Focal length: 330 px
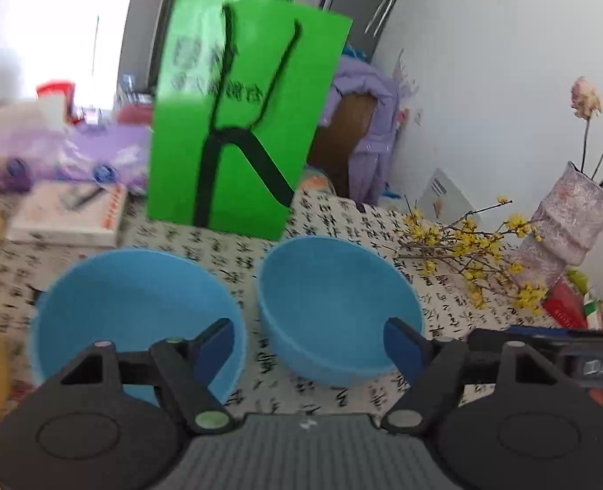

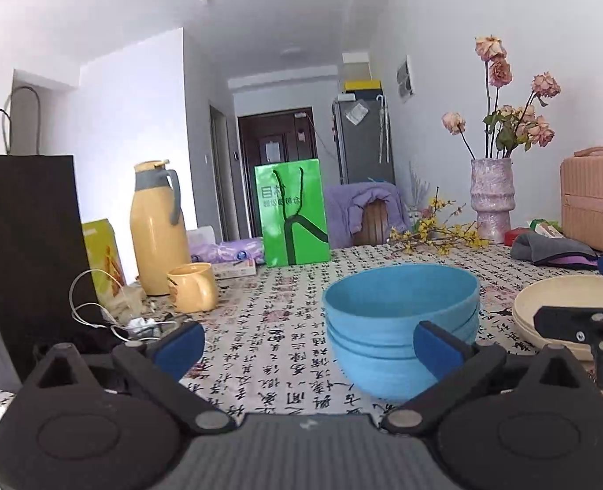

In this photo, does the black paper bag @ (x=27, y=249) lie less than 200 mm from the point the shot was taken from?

nope

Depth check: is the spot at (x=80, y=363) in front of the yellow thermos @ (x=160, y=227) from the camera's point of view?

yep

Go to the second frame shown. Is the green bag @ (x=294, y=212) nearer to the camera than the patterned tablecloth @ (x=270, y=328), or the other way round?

the patterned tablecloth

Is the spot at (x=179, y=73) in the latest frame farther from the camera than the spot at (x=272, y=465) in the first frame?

yep

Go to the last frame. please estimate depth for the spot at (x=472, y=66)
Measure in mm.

1293 mm

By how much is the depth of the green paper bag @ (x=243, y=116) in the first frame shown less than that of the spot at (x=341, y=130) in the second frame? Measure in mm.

2922 mm

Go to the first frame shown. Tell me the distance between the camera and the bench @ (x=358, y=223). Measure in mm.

489 mm

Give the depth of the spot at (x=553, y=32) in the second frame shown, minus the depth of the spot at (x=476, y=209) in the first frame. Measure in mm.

-500 mm

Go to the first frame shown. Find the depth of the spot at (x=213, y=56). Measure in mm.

262 mm

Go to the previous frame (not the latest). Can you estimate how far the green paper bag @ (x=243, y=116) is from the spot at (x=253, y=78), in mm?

40 mm

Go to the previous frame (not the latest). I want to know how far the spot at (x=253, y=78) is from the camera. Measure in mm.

280 mm

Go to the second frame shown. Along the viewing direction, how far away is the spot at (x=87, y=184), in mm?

2899 mm

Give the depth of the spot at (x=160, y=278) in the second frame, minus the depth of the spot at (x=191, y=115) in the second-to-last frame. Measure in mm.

400 mm

